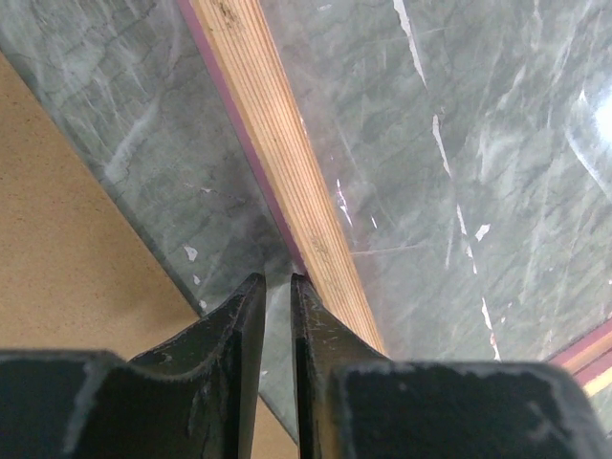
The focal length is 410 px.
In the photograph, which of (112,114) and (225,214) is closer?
(112,114)

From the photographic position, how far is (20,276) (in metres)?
0.12

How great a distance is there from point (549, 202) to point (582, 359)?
11.8 centimetres

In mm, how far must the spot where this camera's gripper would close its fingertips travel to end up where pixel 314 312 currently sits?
48

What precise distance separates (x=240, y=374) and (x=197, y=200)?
0.06 m

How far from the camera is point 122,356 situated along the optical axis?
5.42 inches

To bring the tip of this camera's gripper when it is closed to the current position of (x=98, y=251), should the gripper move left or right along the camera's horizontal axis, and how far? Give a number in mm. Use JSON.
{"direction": "left", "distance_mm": 52}

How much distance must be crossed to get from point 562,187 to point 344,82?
0.421 feet

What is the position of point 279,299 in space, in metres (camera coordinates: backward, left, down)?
(-0.159, 0.010, 0.027)

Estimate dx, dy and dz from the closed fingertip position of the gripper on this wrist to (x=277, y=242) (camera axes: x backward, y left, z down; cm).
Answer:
(0.0, 0.0, -1.4)

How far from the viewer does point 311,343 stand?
83mm

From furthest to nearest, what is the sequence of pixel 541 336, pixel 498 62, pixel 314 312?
pixel 541 336 > pixel 498 62 > pixel 314 312

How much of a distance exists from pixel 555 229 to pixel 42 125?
219 millimetres

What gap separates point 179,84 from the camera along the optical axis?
0.12 meters

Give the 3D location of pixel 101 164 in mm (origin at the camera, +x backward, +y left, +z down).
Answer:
(-117, 59, -19)

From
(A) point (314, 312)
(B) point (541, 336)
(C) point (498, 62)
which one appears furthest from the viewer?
(B) point (541, 336)

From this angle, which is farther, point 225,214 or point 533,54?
point 533,54

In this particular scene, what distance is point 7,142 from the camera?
10.3 cm

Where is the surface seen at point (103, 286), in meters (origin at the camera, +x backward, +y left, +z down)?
(-0.127, 0.063, 0.018)

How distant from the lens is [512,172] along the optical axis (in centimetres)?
18.1

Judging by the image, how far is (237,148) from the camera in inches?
5.15

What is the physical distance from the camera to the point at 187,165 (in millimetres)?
127

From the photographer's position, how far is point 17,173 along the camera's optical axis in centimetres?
10.6

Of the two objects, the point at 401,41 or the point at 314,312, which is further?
the point at 401,41

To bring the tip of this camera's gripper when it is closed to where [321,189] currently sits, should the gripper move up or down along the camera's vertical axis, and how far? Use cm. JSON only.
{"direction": "up", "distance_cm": 3.2}

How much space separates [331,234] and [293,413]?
89 mm
